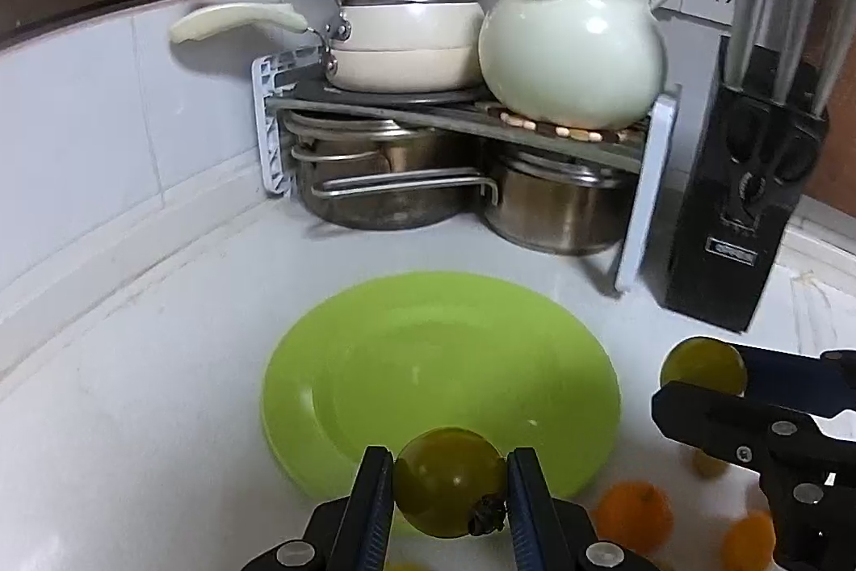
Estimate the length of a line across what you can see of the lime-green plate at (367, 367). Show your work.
True size ≈ 22.3 cm
Edge pixels: (260, 387), (617, 382)
Apparent size = √((617 − 260)² + (387 − 382)²) = 357 px
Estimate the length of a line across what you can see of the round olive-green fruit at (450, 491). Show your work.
True size ≈ 2.7 cm
Edge pixels: (450, 427), (450, 539)
Apparent size = 539 − 427 = 112 px
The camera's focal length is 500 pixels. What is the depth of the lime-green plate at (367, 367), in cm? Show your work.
Distance = focal length × true size ÷ apparent size = 500 × 22.3 ÷ 357 = 31.2 cm
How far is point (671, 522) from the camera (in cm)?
22.0
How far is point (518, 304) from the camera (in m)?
0.366
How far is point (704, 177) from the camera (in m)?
0.332
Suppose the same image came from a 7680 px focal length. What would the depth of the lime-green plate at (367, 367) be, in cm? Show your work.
Distance = focal length × true size ÷ apparent size = 7680 × 22.3 ÷ 357 = 479.7 cm
